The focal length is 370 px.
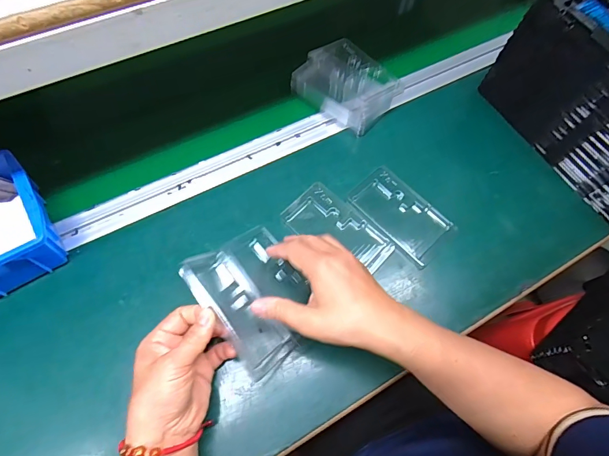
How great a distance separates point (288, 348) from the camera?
390mm

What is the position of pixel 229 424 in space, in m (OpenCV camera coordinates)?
(-0.072, 0.189, 0.358)

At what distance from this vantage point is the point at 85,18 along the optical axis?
0.278m

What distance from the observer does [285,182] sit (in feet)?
1.545

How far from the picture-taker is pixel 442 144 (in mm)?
518

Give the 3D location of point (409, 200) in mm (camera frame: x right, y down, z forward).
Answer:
(132, -34, 468)

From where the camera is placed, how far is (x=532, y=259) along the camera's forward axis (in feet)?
1.481

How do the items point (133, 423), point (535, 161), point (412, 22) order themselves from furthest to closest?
point (412, 22)
point (535, 161)
point (133, 423)

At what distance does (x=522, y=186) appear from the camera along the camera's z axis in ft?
1.620

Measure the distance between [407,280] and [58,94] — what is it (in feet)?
2.449

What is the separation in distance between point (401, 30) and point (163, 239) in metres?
0.819

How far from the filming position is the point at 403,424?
19.01 inches

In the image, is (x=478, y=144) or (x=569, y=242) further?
(x=478, y=144)

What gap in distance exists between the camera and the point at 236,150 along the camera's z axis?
49.4 centimetres

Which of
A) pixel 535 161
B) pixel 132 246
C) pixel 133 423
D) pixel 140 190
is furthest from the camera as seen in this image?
pixel 535 161

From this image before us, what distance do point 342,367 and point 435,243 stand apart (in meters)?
0.183

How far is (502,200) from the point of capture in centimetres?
48.1

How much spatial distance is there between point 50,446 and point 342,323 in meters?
0.296

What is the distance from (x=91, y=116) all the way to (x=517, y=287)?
84.4cm

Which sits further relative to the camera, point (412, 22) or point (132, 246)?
point (412, 22)

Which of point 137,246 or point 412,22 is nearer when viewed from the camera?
point 137,246

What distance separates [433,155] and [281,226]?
0.234 meters

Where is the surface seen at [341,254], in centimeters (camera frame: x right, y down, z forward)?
(3.4, 2.4, 33.9)
